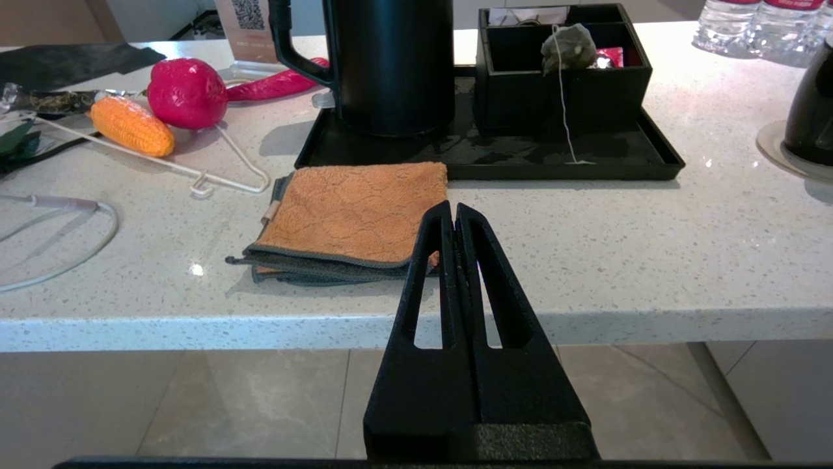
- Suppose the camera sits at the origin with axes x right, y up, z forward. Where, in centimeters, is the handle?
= (-10.3, 18.0, 44.9)
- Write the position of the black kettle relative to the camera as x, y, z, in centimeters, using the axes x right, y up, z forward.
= (-2.7, 16.4, 41.4)
